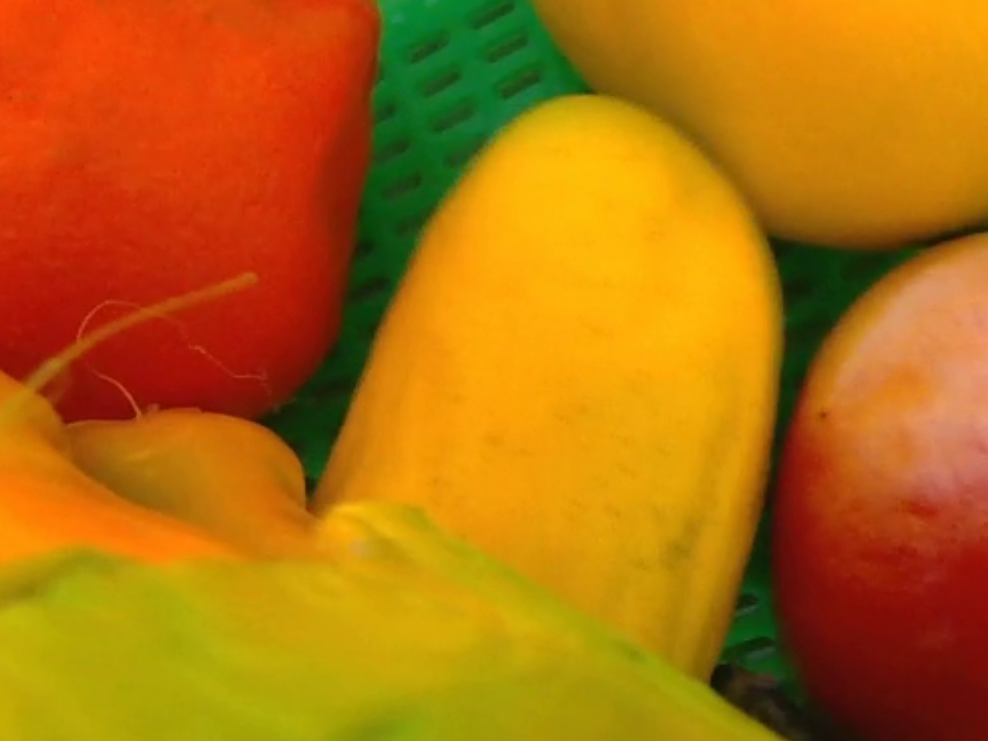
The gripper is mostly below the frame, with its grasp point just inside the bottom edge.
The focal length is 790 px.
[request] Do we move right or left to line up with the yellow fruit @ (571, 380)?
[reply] right
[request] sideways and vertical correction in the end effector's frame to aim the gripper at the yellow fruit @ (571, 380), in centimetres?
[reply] right 1.6 / up 3.4
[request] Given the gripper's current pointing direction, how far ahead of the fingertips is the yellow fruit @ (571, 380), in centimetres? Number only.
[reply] 2.3
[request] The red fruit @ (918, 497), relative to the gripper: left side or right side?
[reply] right
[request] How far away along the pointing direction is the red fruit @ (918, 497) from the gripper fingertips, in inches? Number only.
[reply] 0.7
